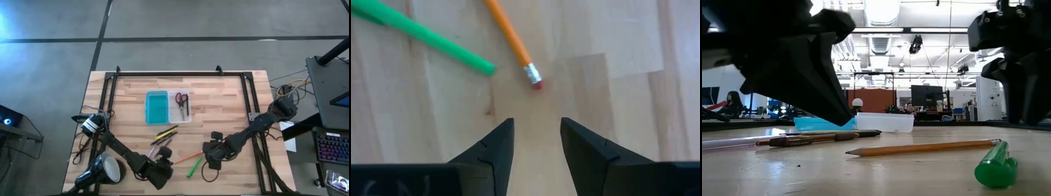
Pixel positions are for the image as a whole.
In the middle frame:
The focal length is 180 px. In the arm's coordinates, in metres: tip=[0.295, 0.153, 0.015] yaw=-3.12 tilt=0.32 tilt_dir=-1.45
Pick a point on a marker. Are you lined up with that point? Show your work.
Marker: pixel (422, 34)
Going straight down, the gripper lands at: (539, 120)
Gap right in the picture: about -0.084 m
Gap up in the picture: about 0.063 m
Picture right, in the arm's axes = (cos(yaw), sin(yaw)) = (cos(-3.12), sin(-3.12)) = (-1.000, -0.022)
Picture up, in the arm's axes = (-sin(yaw), cos(yaw)) = (0.022, -1.000)
Move = gap right * picture right + gap up * picture up = -0.084 * (-1.000, -0.022) + 0.063 * (0.022, -1.000) = (0.085, -0.061) m
Target = tip + move = (0.295, 0.153) + (0.085, -0.061) = (0.380, 0.092) m
Distance to move = sqrt(0.085^2 + (-0.061)^2) = 0.105 m
Lined up (within 0.02 m)? 0.105 >= 0.02, so no
